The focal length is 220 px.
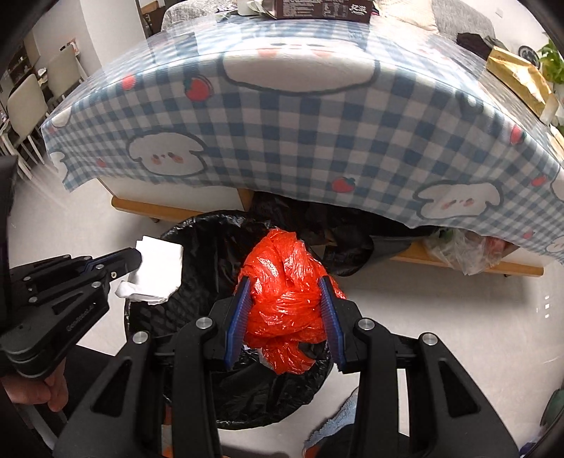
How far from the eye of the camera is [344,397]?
361 millimetres

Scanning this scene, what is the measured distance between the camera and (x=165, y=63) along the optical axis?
11.6 cm

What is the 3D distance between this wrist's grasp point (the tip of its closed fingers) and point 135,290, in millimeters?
126

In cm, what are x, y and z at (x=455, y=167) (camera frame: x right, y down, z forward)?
(14.4, -5.3, 14.0)

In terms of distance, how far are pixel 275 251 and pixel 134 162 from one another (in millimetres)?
244

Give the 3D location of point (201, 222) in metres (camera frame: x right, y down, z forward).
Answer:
(-0.116, -0.009, 0.278)

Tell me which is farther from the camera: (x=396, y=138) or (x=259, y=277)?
(x=396, y=138)

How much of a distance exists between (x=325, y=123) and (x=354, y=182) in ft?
0.23

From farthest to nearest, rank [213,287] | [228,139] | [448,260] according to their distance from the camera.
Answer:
[213,287], [448,260], [228,139]

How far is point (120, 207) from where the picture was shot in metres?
0.42

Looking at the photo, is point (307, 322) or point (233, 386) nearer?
point (307, 322)

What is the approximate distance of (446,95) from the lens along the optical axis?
9.5 cm

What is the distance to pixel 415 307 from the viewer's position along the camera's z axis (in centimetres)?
44.8

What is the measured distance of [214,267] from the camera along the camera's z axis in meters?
0.35

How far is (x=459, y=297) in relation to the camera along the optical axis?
447 millimetres

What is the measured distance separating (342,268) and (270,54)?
322 mm

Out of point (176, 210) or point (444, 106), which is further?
point (176, 210)

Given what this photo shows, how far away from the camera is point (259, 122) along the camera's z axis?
155 millimetres

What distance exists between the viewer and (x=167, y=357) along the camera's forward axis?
0.06 m

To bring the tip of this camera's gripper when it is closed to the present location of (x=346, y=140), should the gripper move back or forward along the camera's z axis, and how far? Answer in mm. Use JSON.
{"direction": "forward", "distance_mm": 26}

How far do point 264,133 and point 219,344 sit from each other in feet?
0.51

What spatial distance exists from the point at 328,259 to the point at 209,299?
0.25 meters

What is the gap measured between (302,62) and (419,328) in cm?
56.7

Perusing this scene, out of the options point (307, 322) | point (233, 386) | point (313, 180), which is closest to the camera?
point (307, 322)

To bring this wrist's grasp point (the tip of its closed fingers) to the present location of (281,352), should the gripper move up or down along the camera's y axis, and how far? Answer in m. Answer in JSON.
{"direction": "down", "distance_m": 0.036}

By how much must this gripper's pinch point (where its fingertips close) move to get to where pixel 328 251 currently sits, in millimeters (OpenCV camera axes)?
(68, -1, 229)

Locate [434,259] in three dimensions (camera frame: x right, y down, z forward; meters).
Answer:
(0.269, 0.055, 0.329)
